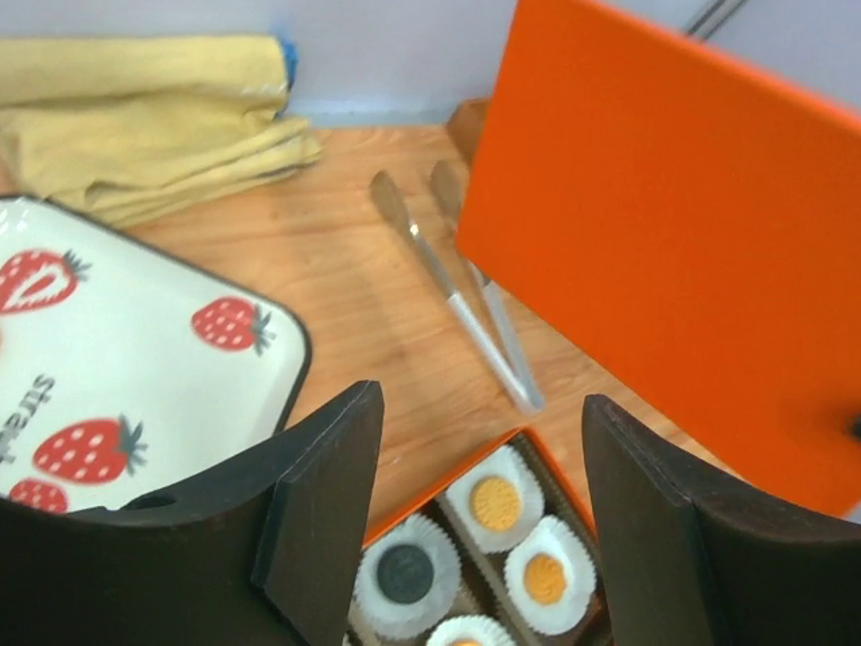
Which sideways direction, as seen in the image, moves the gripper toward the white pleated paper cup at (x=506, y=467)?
Right.
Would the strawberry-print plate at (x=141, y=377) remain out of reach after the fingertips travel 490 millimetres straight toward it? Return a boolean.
False
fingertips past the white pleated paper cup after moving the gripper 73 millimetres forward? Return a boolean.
False
